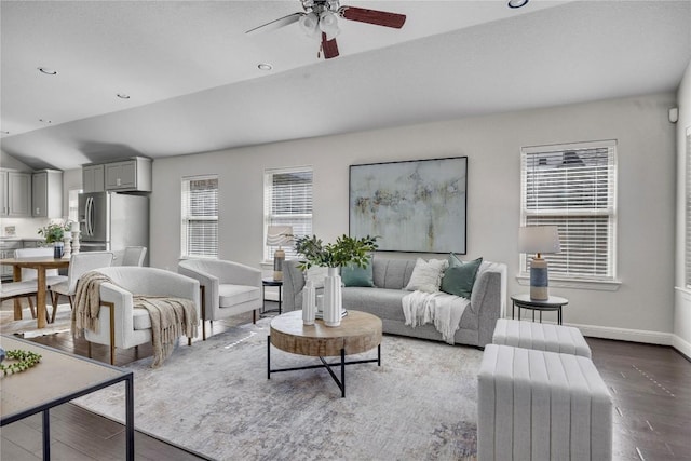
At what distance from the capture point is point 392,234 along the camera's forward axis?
4.88 meters

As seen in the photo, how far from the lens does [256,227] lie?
19.7ft

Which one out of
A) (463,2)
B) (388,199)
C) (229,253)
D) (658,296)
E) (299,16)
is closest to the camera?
(299,16)

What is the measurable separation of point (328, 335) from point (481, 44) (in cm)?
287

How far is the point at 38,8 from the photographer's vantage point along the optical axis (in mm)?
3010

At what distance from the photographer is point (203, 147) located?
6.30 meters

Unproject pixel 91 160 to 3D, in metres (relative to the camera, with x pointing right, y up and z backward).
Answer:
(-5.11, 1.41, -7.43)

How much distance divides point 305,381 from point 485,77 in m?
3.35

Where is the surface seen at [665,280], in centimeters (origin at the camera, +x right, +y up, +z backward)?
(314, -49, -363)

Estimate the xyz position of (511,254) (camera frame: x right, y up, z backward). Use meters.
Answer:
(1.92, -0.28, -4.29)

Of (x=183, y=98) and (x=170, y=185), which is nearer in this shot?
(x=183, y=98)

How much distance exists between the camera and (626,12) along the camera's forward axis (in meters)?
2.83

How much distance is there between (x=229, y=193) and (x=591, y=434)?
5760 millimetres

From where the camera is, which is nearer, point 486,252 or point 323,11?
point 323,11

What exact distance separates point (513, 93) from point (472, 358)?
276 cm

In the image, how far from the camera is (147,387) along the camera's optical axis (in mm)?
2684

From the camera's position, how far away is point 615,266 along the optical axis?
381cm

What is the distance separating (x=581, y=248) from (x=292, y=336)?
3292 millimetres

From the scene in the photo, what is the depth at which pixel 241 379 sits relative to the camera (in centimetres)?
281

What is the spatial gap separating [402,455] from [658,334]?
332 centimetres

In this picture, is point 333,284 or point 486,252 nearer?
point 333,284

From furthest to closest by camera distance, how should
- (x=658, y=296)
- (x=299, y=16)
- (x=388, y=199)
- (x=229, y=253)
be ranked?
1. (x=229, y=253)
2. (x=388, y=199)
3. (x=658, y=296)
4. (x=299, y=16)

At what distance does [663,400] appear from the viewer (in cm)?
251
